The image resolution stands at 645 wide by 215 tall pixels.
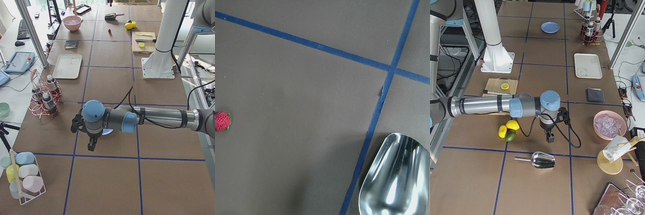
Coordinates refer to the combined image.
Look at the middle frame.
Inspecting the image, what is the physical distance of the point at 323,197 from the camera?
33.7 centimetres

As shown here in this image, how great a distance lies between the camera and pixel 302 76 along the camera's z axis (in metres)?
0.34

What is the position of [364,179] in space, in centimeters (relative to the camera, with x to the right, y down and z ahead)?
(6.2, 10.6, 30.7)

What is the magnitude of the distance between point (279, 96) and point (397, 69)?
0.19 m

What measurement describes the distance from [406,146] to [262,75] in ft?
0.83

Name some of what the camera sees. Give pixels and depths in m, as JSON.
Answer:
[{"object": "strawberry", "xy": [220, 121], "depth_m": 0.315}]

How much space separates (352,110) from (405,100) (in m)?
0.09

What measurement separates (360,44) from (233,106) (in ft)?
0.76

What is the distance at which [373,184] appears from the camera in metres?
0.31

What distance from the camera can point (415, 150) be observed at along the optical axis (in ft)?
1.05

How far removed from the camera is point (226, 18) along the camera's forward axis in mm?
337

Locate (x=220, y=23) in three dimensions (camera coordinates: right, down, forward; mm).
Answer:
(-171, -140, 337)

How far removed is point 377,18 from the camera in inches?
13.02

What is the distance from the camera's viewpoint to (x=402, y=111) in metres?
0.33

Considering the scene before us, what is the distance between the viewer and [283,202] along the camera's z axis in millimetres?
339
